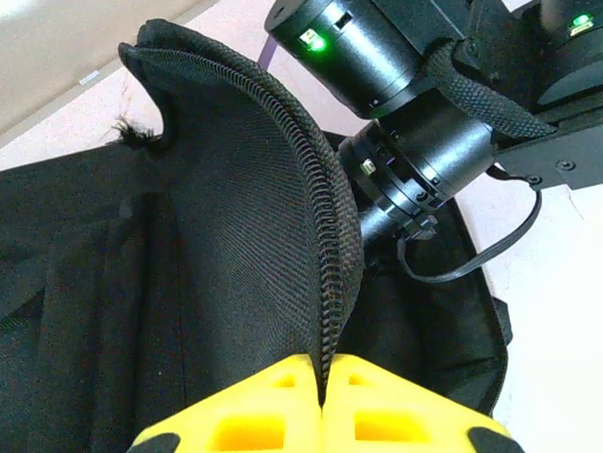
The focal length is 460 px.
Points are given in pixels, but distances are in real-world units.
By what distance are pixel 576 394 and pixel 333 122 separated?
0.286 metres

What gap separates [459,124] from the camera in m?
0.191

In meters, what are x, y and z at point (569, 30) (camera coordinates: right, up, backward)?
(0.096, 0.070, -0.159)

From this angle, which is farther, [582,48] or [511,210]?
[511,210]

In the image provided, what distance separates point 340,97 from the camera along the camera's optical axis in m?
0.193

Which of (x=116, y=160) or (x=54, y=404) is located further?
(x=116, y=160)

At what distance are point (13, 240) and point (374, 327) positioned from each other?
0.254 meters

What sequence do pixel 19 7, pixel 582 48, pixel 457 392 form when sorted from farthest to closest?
pixel 19 7 > pixel 457 392 > pixel 582 48

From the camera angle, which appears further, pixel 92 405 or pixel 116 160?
pixel 116 160

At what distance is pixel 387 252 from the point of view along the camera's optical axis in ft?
0.803

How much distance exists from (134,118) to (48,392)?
26.9 centimetres

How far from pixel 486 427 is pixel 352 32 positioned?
0.464ft

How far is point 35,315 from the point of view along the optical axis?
1.009ft

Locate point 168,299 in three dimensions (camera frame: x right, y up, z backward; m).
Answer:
(-0.088, -0.048, -0.313)

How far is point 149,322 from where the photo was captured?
0.308 metres

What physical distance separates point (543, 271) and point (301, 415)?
328mm

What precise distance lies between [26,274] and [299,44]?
0.844ft

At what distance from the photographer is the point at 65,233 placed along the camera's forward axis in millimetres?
330

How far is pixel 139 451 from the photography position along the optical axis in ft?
0.204

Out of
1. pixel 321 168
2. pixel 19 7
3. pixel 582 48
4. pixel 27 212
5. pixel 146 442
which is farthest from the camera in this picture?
pixel 19 7

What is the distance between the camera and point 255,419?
0.242 feet

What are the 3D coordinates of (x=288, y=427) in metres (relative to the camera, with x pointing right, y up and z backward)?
(-0.002, -0.030, -0.069)

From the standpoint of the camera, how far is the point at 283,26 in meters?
0.168
